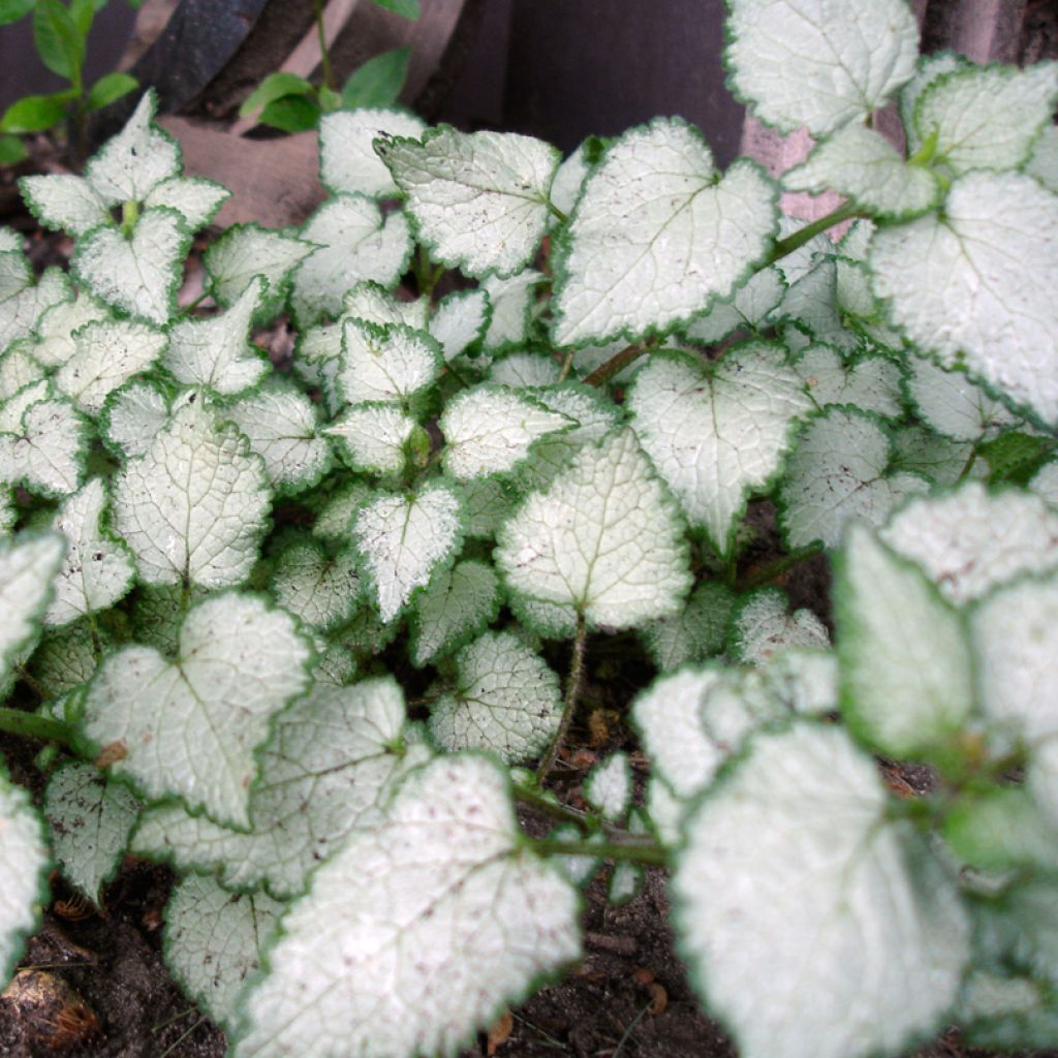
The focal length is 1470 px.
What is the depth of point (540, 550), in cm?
24.6
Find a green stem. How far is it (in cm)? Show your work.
Location: (570, 701)
Edge pixels: (542, 783), (583, 616)
Size in the image = √((583 − 542)² + (783 − 616)²) = 172 px
Physical size ≈ 2.9 cm
Distance = focal length × physical size / size in the image = 1470 × 2.9 / 172 = 24.8 cm
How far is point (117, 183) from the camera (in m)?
0.312
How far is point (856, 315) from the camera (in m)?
0.297
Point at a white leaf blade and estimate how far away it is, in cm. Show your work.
Location: (300, 791)
Edge pixels: (185, 868), (403, 715)
Size in the image = √((403 − 185)² + (868 − 715)²) = 266 px
Physical size ≈ 4.1 cm
Distance = focal length × physical size / size in the image = 1470 × 4.1 / 266 = 22.7 cm
